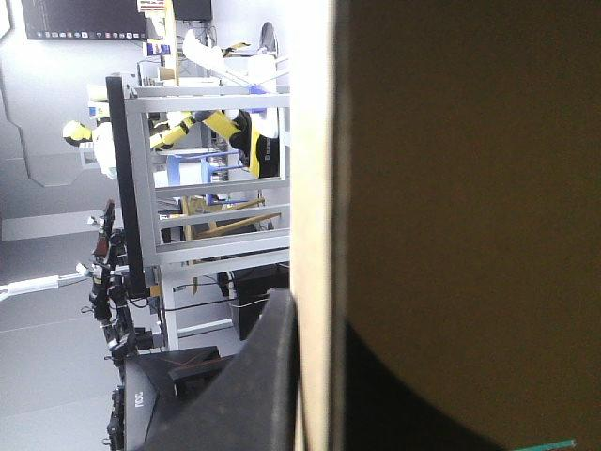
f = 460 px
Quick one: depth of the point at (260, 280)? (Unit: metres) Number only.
2.305
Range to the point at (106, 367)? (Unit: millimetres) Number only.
3156
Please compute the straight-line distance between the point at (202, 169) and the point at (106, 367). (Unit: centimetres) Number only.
202.1
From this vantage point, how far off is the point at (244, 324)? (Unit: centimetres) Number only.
231.7
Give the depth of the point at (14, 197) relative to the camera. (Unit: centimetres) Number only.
441.4
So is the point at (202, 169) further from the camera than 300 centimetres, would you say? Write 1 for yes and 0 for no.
1
